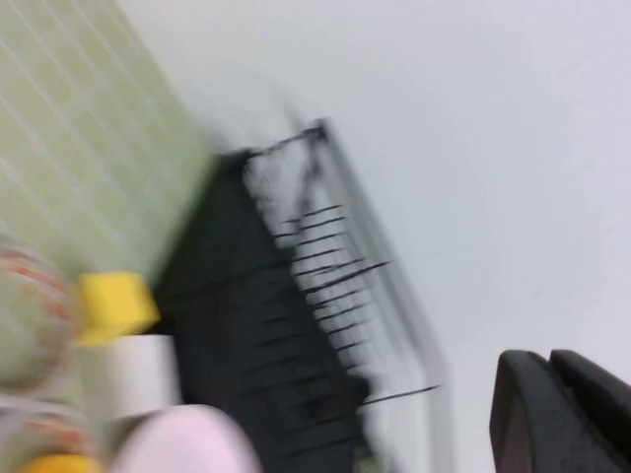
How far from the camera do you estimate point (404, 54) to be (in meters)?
0.635

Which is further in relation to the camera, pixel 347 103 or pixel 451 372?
pixel 451 372

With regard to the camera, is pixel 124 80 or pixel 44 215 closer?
pixel 44 215

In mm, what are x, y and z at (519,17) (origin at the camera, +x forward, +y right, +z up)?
(609, 210, 231)

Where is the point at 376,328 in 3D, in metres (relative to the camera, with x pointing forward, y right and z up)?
(0.840, 0.091, -0.119)

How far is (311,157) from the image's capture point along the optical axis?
697mm

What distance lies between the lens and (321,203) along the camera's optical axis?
0.737 meters

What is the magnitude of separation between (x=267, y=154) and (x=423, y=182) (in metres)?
0.189

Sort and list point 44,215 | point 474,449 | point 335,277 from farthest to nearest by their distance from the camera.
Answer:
point 474,449 > point 335,277 > point 44,215

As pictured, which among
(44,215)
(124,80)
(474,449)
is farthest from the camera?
(474,449)

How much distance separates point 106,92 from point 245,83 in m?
0.161

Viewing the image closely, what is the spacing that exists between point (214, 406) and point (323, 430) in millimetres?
217

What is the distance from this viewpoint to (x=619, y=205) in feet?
2.346

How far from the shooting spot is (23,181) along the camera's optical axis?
0.418m

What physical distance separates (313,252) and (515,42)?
34.0 cm

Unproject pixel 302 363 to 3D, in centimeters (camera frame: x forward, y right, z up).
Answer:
(70.0, -1.1, -14.0)

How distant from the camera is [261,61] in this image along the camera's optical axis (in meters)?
0.645

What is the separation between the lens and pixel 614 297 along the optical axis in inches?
31.03

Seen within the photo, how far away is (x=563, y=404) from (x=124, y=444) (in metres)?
0.379

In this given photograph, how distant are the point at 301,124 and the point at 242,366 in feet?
0.924

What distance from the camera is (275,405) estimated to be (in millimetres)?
610

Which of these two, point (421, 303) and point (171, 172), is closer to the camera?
point (171, 172)

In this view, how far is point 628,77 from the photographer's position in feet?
2.081
